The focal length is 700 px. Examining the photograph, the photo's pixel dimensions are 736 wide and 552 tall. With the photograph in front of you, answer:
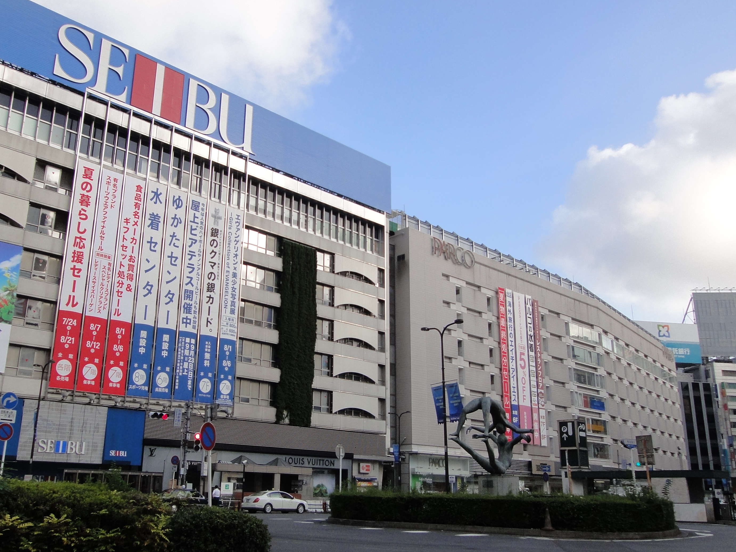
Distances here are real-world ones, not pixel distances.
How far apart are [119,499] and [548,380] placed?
73.5m

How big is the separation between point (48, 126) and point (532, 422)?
2164 inches

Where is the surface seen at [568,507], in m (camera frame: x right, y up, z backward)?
(6.92, -8.03, -24.57)

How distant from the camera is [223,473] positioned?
5272cm

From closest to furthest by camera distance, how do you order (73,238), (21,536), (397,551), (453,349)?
(21,536), (397,551), (73,238), (453,349)

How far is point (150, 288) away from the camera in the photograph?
47779 millimetres

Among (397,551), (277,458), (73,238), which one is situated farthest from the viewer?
(277,458)

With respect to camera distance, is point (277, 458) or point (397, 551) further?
point (277, 458)

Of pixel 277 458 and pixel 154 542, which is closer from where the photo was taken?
pixel 154 542

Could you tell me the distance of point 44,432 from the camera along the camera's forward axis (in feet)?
137

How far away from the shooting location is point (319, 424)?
59223mm

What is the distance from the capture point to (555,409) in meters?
80.4

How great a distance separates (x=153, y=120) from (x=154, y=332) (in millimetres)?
16019

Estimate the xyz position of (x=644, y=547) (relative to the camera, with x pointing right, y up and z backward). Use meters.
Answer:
(8.03, -7.91, -20.78)

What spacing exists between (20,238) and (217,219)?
14802 mm

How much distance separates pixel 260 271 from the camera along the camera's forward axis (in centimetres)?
5746

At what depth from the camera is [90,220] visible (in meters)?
45.8

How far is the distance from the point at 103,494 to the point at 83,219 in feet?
122

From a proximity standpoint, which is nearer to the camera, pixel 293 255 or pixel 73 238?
pixel 73 238

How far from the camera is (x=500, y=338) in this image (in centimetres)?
7642

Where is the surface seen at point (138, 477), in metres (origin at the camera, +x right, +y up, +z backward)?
(-15.42, -13.55, -46.09)

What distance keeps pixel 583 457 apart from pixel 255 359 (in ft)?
102

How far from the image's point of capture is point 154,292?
47946 mm
